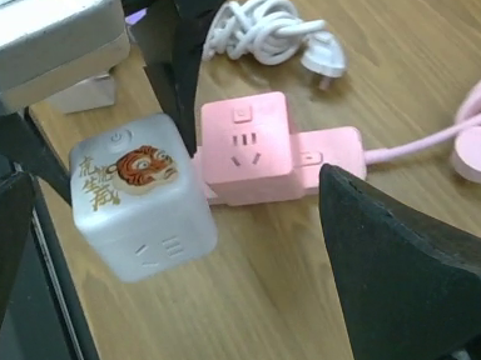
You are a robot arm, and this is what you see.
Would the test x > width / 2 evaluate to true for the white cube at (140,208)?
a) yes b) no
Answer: b
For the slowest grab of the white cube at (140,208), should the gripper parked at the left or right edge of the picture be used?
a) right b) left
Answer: a
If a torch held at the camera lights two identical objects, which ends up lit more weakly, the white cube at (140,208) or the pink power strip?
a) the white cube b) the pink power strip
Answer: b
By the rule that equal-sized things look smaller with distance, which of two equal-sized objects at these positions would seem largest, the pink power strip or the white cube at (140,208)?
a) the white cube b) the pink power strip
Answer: a
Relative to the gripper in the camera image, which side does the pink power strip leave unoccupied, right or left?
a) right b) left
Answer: b
